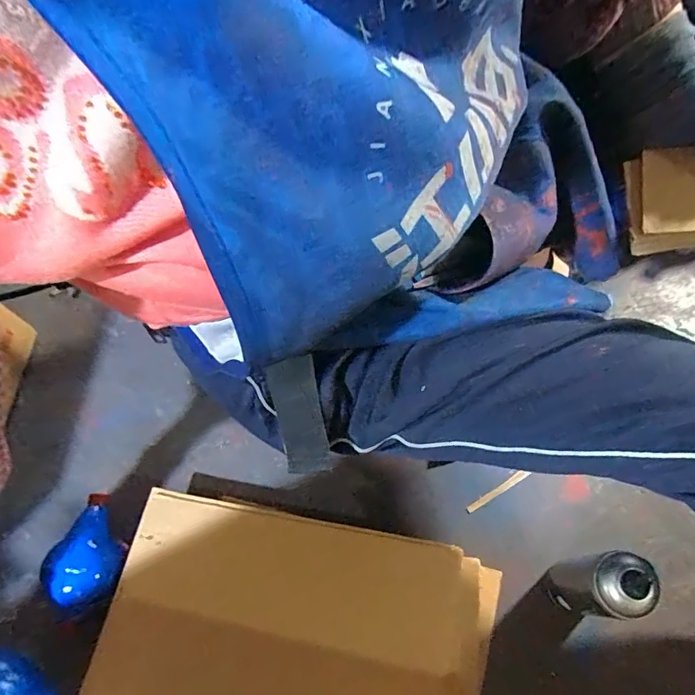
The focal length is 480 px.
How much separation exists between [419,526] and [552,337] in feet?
1.249

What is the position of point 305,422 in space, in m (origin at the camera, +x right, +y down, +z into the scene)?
(-0.028, 0.054, 0.325)

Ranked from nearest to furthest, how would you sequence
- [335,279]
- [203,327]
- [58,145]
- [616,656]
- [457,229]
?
1. [58,145]
2. [335,279]
3. [457,229]
4. [203,327]
5. [616,656]

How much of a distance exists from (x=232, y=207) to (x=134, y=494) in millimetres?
601

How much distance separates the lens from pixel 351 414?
0.342m

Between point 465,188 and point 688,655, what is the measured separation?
631 millimetres

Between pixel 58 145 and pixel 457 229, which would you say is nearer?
pixel 58 145

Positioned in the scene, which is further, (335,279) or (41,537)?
(41,537)

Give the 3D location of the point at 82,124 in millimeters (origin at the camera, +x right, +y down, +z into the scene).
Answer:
(-84, -69, 174)

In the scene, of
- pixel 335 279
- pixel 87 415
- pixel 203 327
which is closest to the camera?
pixel 335 279

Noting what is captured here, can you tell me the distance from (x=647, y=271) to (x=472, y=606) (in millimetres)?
571

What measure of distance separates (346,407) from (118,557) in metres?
0.436

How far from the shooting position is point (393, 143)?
20.8 centimetres

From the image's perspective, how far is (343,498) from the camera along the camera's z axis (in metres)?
0.642

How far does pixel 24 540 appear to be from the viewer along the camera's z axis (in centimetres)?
63.4

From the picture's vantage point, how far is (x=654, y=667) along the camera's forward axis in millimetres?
514

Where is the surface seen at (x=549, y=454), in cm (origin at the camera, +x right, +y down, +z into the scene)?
(14.2, 7.6, 31.7)

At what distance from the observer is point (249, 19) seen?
159mm

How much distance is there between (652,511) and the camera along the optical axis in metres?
0.575

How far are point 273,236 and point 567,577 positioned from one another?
0.560 metres

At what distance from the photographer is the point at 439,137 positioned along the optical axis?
0.735 ft

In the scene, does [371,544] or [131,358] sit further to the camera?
[131,358]

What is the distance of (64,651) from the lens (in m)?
0.586
